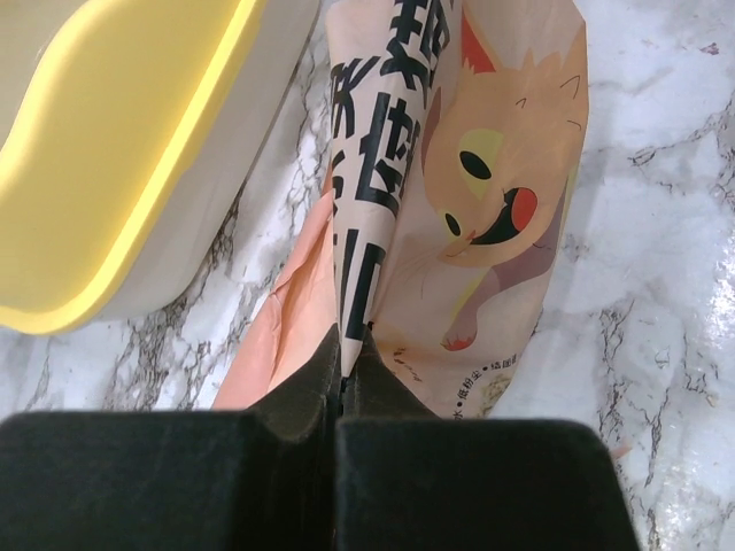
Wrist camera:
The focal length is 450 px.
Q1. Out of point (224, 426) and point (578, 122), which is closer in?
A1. point (224, 426)

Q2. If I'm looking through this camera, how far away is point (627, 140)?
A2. 24.9 cm

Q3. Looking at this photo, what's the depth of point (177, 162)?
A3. 25.2 cm

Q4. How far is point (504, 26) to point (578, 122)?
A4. 5.2 cm

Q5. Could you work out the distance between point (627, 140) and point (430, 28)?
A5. 18.8 cm

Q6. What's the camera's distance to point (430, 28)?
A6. 11.2 cm

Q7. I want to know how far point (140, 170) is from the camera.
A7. 24.9 cm

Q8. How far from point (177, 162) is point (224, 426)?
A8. 25.1 cm

